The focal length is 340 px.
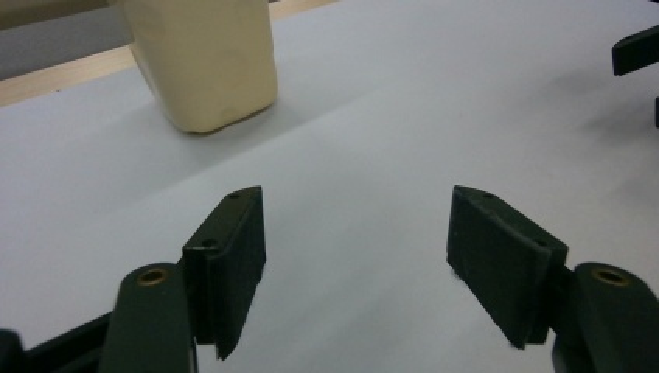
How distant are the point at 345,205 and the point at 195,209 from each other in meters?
0.091

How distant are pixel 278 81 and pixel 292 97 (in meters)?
0.029

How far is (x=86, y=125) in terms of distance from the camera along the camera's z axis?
0.845 feet

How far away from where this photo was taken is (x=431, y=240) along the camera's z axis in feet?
0.618

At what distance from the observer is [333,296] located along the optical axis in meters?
0.167

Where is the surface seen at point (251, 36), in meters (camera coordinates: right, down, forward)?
(-0.050, -0.095, 0.213)

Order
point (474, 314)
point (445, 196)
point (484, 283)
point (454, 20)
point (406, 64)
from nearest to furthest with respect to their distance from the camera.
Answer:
point (484, 283)
point (474, 314)
point (445, 196)
point (406, 64)
point (454, 20)

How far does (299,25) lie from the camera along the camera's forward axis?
1.216 ft

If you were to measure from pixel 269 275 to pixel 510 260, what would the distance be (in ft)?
0.412

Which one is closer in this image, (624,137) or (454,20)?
(624,137)

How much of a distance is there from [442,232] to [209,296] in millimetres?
151

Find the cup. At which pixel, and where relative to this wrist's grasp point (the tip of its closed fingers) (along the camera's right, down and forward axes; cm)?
[205,62], offset (-8.5, -8.3, 9.2)

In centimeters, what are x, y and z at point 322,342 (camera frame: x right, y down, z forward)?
(-0.3, 7.1, 15.2)

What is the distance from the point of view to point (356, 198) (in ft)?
0.684

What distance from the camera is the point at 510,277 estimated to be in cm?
7.6

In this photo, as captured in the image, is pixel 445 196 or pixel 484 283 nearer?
pixel 484 283

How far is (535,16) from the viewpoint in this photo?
0.388m

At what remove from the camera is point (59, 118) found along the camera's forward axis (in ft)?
0.866
